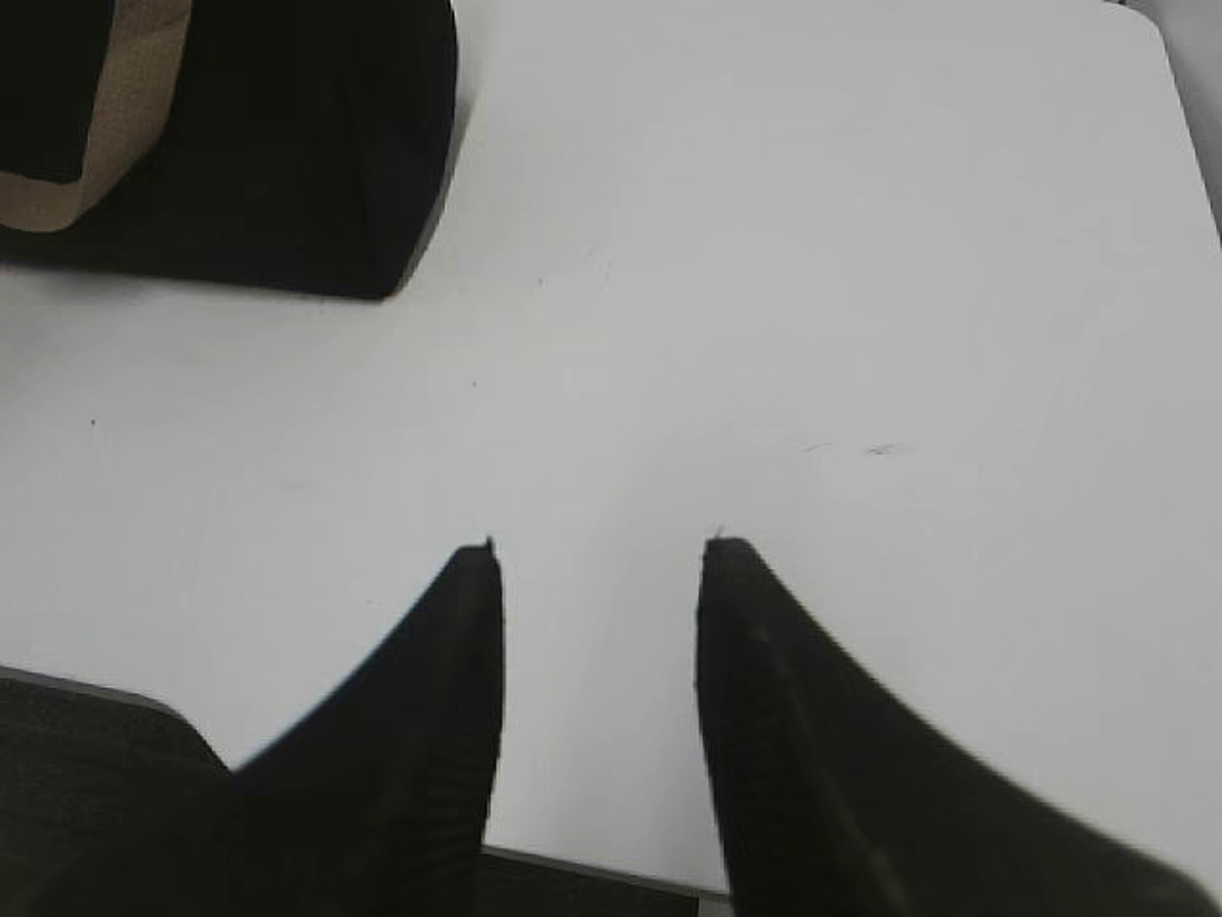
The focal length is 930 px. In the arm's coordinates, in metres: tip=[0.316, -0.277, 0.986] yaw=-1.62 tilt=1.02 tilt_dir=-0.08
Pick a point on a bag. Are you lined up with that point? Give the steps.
Bag: at (289, 144)
Going straight down, the gripper lands at: (560, 878)
Error right in the picture ≈ -0.109 m
Error up in the picture ≈ 0.243 m
Picture right, in the arm's axes = (cos(yaw), sin(yaw)) = (cos(-1.62), sin(-1.62)) = (-0.049, -0.999)
Picture up, in the arm's axes = (-sin(yaw), cos(yaw)) = (0.999, -0.049)
Move = error right × picture right + error up × picture up = -0.109 × (-0.049, -0.999) + 0.243 × (0.999, -0.049) = (0.248, 0.097) m
Goal = tip + move = (0.316, -0.277) + (0.248, 0.097) = (0.564, -0.180) m
Length of the move = √(0.248² + 0.097²) = 0.266 m
Lined up (within 0.02 m)? 0.266 ≥ 0.02, so no
